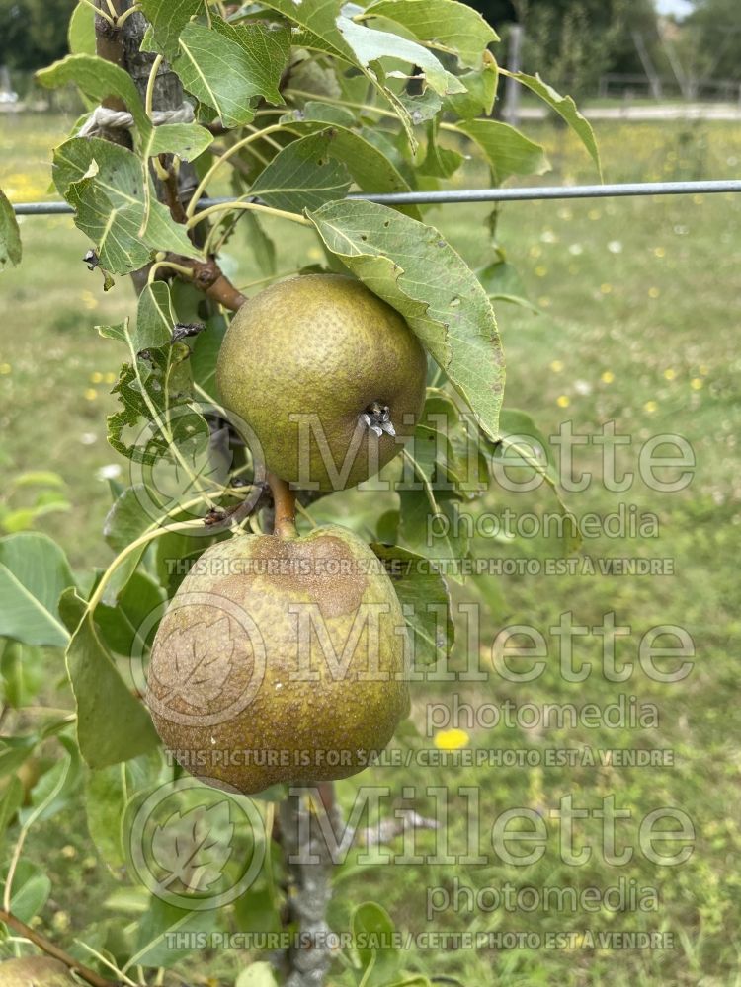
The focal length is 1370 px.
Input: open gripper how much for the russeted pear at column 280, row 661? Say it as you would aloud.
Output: Eight centimetres
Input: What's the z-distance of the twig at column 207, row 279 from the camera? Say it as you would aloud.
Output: Forty-one centimetres
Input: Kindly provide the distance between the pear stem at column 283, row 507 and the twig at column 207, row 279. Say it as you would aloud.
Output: Seven centimetres
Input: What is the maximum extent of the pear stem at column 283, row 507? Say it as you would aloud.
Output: Two centimetres
